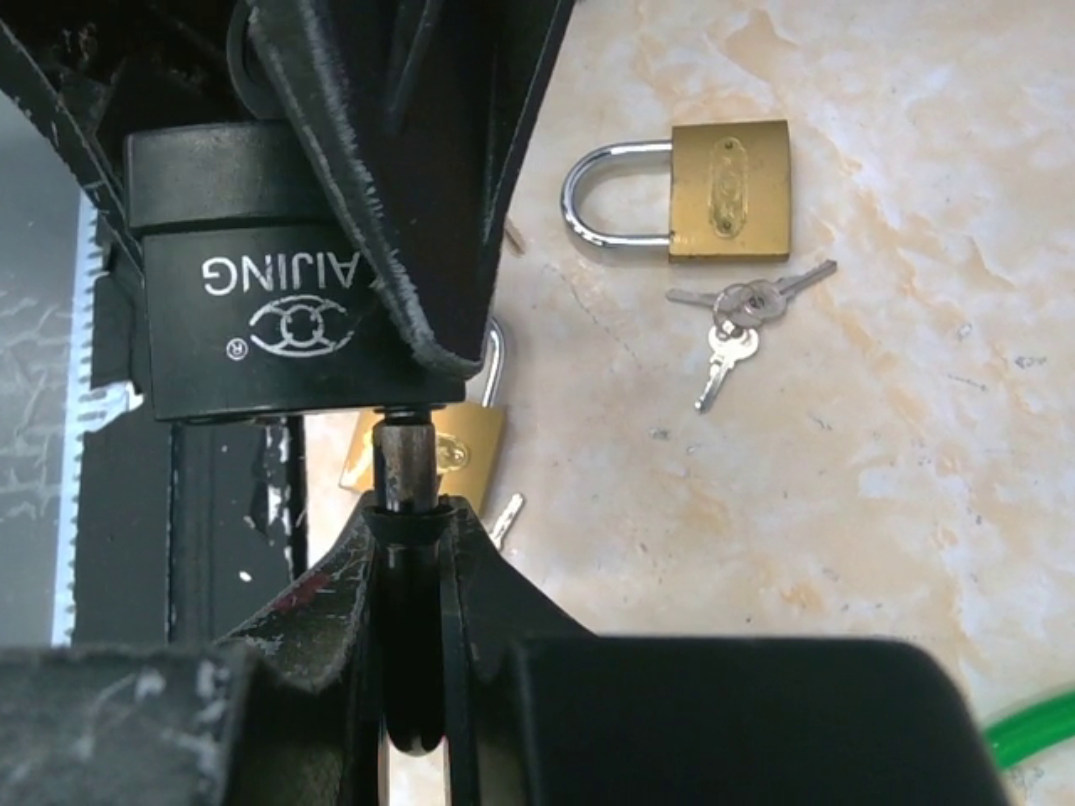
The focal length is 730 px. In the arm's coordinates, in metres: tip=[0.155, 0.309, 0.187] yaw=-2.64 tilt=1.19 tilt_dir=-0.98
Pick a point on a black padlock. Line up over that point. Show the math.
Black padlock: at (274, 336)
Spot straight below the gripper: (426, 508)
Offset right in the image ~ -0.012 m
Offset up in the image ~ 0.019 m
Image right, in the arm's axes = (cos(yaw), sin(yaw)) = (cos(-2.64), sin(-2.64)) = (-0.877, -0.481)
Image up, in the arm's axes = (-sin(yaw), cos(yaw)) = (0.481, -0.877)
Move = offset right * image right + offset up * image up = -0.012 * (-0.877, -0.481) + 0.019 * (0.481, -0.877) = (0.020, -0.011) m
Target = tip + move = (0.155, 0.309) + (0.020, -0.011) = (0.175, 0.298) m
Distance to move = sqrt(0.020**2 + (-0.011)**2) = 0.023 m
Lined up before the move (within 0.02 m)? 0.023 >= 0.02, so no
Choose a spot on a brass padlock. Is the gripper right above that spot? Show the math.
Brass padlock: at (729, 202)
Spot straight below the gripper: (426, 508)
Offset right in the image ~ 0.099 m
Offset up in the image ~ 0.157 m
Image right, in the arm's axes = (cos(yaw), sin(yaw)) = (cos(-2.64), sin(-2.64)) = (-0.877, -0.481)
Image up, in the arm's axes = (-sin(yaw), cos(yaw)) = (0.481, -0.877)
Move = offset right * image right + offset up * image up = 0.099 * (-0.877, -0.481) + 0.157 * (0.481, -0.877) = (-0.011, -0.185) m
Target = tip + move = (0.155, 0.309) + (-0.011, -0.185) = (0.144, 0.124) m
Distance to move = sqrt((-0.011)**2 + (-0.185)**2) = 0.185 m
Lined up (within 0.02 m)? 0.185 >= 0.02, so no
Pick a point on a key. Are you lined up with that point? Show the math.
Key: at (734, 348)
Spot straight below the gripper: (426, 508)
Offset right in the image ~ 0.096 m
Offset up in the image ~ 0.094 m
Image right, in the arm's axes = (cos(yaw), sin(yaw)) = (cos(-2.64), sin(-2.64)) = (-0.877, -0.481)
Image up, in the arm's axes = (-sin(yaw), cos(yaw)) = (0.481, -0.877)
Move = offset right * image right + offset up * image up = 0.096 * (-0.877, -0.481) + 0.094 * (0.481, -0.877) = (-0.039, -0.129) m
Target = tip + move = (0.155, 0.309) + (-0.039, -0.129) = (0.116, 0.180) m
Distance to move = sqrt((-0.039)**2 + (-0.129)**2) = 0.135 m
Lined up (within 0.02 m)? 0.135 >= 0.02, so no
